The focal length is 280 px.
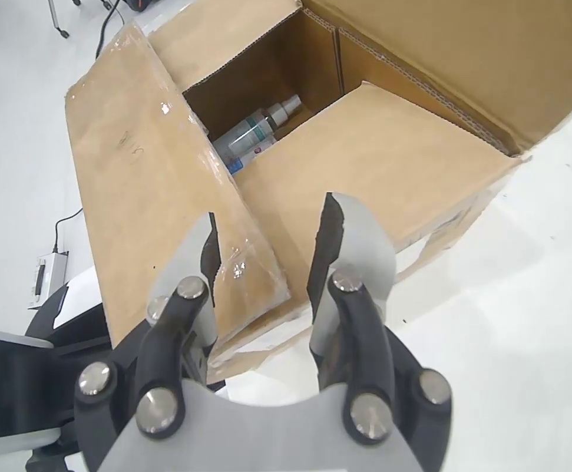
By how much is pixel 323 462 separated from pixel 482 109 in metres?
0.17

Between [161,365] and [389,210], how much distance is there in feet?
0.42

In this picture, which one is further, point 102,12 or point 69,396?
point 102,12

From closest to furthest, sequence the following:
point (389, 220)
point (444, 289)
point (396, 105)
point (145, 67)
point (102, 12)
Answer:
point (389, 220), point (396, 105), point (145, 67), point (444, 289), point (102, 12)

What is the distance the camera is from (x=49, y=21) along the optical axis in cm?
221.7

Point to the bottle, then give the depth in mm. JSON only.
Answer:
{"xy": [254, 128], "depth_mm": 302}

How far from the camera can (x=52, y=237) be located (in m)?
1.40

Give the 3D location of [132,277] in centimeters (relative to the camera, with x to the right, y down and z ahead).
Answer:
(-9.3, 2.5, 16.6)

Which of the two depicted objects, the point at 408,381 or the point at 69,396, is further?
the point at 69,396

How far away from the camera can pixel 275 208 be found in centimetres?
17.8

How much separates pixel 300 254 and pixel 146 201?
10.7 cm

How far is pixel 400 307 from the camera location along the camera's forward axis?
26.7 centimetres

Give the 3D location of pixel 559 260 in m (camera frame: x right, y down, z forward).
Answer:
(0.234, 0.021, 0.239)

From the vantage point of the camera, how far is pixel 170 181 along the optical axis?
0.574 feet

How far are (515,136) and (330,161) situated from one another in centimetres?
9.5

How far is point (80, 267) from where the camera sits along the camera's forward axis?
129.3cm

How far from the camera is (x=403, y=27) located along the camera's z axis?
160 mm

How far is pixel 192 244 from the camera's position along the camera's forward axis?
104mm
